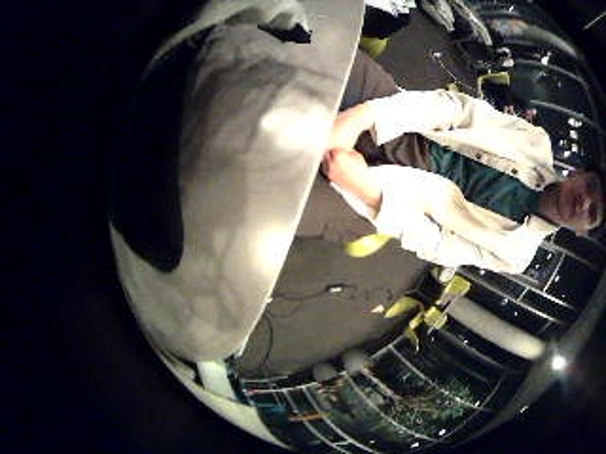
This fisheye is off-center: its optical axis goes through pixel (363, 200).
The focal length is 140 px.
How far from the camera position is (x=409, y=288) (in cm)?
208.2

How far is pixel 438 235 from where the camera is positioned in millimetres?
355

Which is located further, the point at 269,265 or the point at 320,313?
the point at 320,313

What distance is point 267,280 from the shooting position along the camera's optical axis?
92 millimetres

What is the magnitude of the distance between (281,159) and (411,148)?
0.35 meters

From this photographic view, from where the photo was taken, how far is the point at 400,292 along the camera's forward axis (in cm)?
192.0

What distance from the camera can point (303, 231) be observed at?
27.3 centimetres

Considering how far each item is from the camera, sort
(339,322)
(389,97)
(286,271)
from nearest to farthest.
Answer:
(389,97) → (286,271) → (339,322)

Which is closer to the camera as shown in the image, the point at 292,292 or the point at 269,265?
the point at 269,265

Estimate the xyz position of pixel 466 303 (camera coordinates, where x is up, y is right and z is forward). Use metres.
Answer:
(-2.283, 2.267, 2.212)

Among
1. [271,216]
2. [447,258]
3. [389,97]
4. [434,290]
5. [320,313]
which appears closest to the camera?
[271,216]

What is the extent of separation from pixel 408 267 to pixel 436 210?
1.74 m

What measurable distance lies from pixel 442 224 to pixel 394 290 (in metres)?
1.90

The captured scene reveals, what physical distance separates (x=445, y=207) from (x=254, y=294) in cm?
41.2

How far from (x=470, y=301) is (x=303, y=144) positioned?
3.98 metres

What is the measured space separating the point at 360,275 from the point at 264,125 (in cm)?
144.7

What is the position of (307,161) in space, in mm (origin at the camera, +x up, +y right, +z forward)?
(26, -38, 92)

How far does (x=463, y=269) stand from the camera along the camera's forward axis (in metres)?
2.73

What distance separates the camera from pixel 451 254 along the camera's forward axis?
1.121 feet

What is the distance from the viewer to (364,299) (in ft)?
4.76

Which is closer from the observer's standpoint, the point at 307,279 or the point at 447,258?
the point at 447,258

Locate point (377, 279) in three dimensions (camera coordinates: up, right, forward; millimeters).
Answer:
(-889, 158, 1467)

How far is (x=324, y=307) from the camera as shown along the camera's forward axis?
1.14 metres
